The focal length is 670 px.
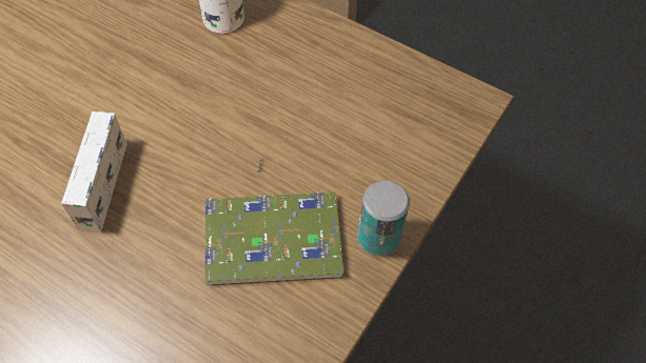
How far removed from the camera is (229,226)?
1.034 m

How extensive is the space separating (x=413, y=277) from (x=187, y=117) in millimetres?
1021

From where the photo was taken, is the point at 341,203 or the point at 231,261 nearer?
the point at 231,261

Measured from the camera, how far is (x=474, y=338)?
6.137ft

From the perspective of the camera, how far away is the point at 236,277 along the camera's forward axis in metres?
0.991

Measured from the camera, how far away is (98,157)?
1012 millimetres

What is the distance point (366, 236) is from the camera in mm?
995

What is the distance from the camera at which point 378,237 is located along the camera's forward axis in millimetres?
976

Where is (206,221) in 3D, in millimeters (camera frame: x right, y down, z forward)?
(-182, 63, 1038)

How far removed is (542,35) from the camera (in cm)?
246.5

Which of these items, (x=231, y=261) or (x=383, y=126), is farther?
(x=383, y=126)

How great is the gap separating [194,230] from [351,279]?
0.846 ft

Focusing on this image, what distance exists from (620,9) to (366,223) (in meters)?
2.005

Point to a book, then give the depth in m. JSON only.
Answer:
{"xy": [272, 239], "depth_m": 1.024}

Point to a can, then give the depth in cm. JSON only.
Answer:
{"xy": [383, 217], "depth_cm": 93.1}

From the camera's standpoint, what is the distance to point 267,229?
1.033 metres

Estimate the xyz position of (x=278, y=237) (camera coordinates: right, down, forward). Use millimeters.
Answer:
(-68, 86, 1027)

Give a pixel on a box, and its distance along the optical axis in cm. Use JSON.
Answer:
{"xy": [95, 173], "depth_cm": 99.8}

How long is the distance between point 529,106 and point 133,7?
4.795ft
